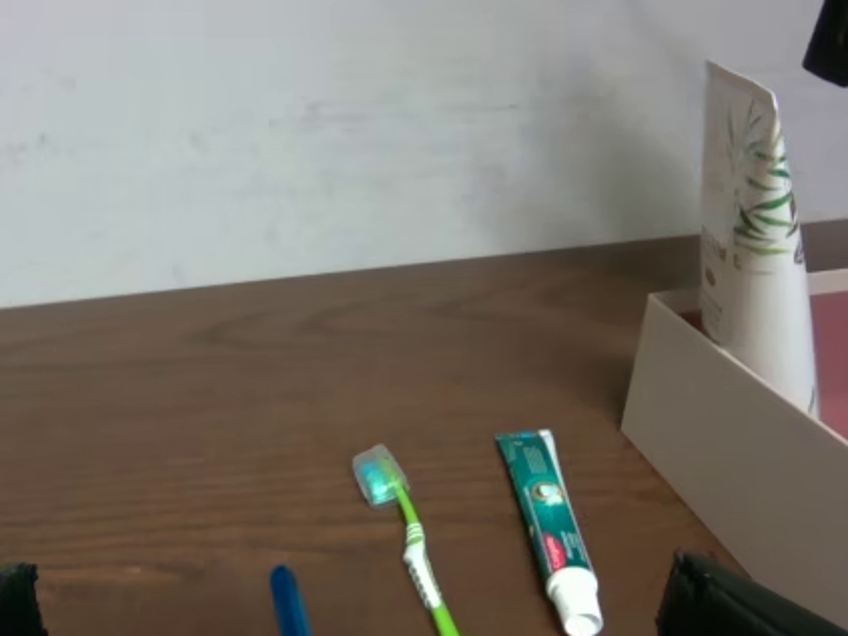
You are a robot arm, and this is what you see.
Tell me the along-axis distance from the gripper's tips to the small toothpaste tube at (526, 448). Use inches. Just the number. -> 9.4
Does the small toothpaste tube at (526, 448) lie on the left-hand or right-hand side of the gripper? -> right
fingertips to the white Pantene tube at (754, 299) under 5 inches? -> No.
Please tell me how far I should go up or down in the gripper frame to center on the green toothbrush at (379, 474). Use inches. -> down: 5.6
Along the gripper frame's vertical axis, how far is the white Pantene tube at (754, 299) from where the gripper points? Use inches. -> down: 1.1
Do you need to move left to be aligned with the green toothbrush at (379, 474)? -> No.
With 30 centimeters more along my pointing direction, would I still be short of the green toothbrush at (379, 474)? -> No.
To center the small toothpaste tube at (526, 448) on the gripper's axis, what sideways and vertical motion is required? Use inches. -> right: 4.2; down: 5.2
